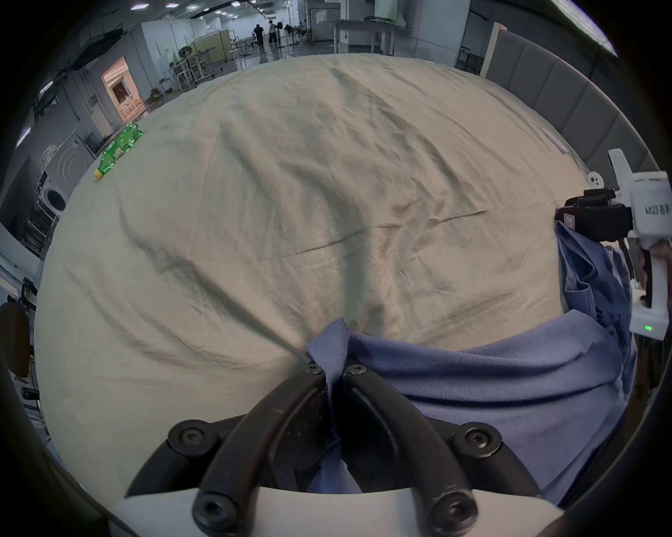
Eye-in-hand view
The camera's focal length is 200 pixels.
Q: Which is the far one, the spot at pixel (478, 289) or the spot at pixel (269, 191)? Reply in plain English.
A: Looking at the spot at pixel (478, 289) and the spot at pixel (269, 191), the one further back is the spot at pixel (269, 191).
Q: If you stretched a string from the spot at pixel (384, 162) straight to the spot at pixel (464, 228), how long would it be? Reply in plain English.
A: The spot at pixel (464, 228) lies at a distance from the spot at pixel (384, 162) of about 7.8 cm.
Q: camera to the spot at pixel (327, 277) distance pls
Reply in plain English.
A: From the lens, the spot at pixel (327, 277) is about 10.8 cm away.
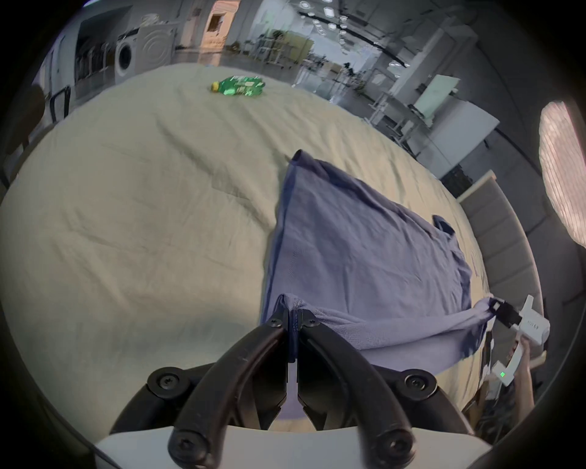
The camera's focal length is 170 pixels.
Q: Which is the far one, the spot at pixel (204, 122) or the spot at pixel (378, 290)? Reply in plain English.
A: Looking at the spot at pixel (204, 122) and the spot at pixel (378, 290), the one further back is the spot at pixel (204, 122).
Q: If you stretched a string from the spot at pixel (204, 122) straight to the spot at pixel (396, 194), how long would it be? Reply in plain English.
A: The spot at pixel (396, 194) lies at a distance from the spot at pixel (204, 122) of about 44.5 cm.
Q: camera to the spot at pixel (273, 201) distance pls
Reply in plain English.
A: From the lens, the spot at pixel (273, 201) is about 20.9 cm away.
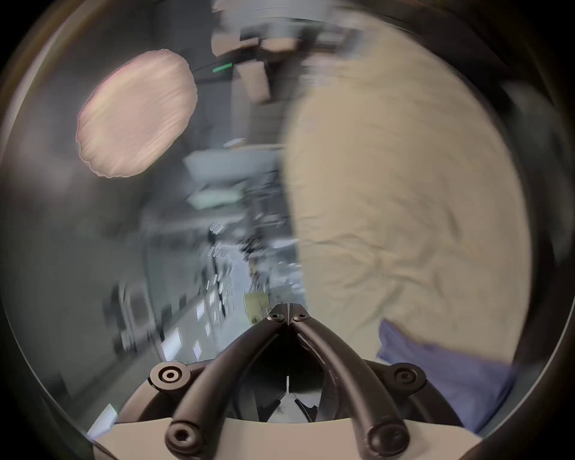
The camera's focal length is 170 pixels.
Q: Which is the far one, the spot at pixel (348, 154) or the spot at pixel (203, 188)? Reply in plain English.
A: Looking at the spot at pixel (348, 154) and the spot at pixel (203, 188), the one further back is the spot at pixel (203, 188).
Q: If you stretched a string from the spot at pixel (348, 154) straight to the spot at pixel (203, 188), how long would it be? Reply in plain English.
A: The spot at pixel (203, 188) lies at a distance from the spot at pixel (348, 154) of about 441.4 cm.
Q: camera to the spot at pixel (327, 95) distance pls
Reply in plain English.
A: From the lens, the spot at pixel (327, 95) is about 44.3 cm away.
